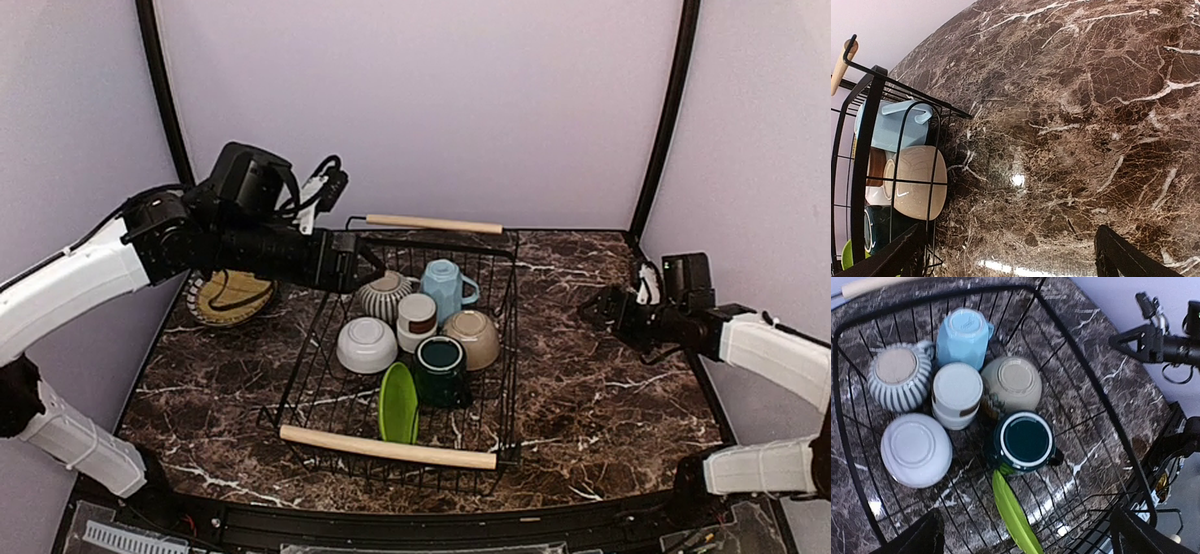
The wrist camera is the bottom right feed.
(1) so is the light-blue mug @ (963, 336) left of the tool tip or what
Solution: yes
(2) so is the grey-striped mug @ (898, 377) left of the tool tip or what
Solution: yes
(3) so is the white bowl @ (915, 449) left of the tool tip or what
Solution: yes
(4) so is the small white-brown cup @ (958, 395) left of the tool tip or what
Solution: yes
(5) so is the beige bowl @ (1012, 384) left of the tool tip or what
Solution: yes
